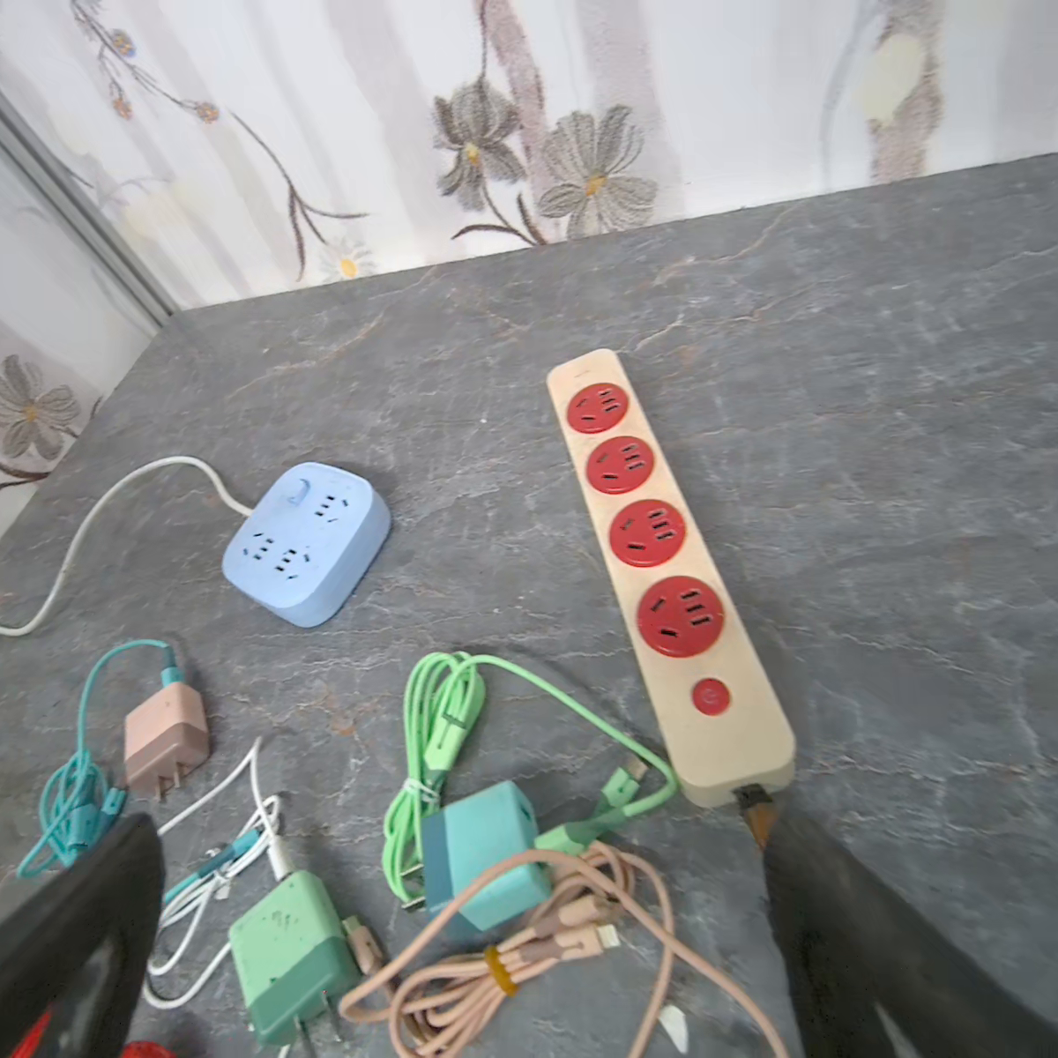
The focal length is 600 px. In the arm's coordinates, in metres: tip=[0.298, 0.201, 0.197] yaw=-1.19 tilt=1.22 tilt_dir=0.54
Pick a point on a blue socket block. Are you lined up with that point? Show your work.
Blue socket block: at (309, 541)
Spot straight below the gripper: (653, 982)
Offset right in the picture ~ -0.171 m
Offset up in the picture ~ 0.221 m
Picture right, in the arm's axes = (cos(yaw), sin(yaw)) = (cos(-1.19), sin(-1.19)) = (0.372, -0.928)
Picture up, in the arm's axes = (-sin(yaw), cos(yaw)) = (0.928, 0.372)
Move = offset right * picture right + offset up * picture up = -0.171 * (0.372, -0.928) + 0.221 * (0.928, 0.372) = (0.141, 0.241) m
Target = tip + move = (0.298, 0.201) + (0.141, 0.241) = (0.439, 0.442) m
Distance to move = sqrt(0.141**2 + 0.241**2) = 0.279 m
Lined up (within 0.02 m)? 0.279 >= 0.02, so no
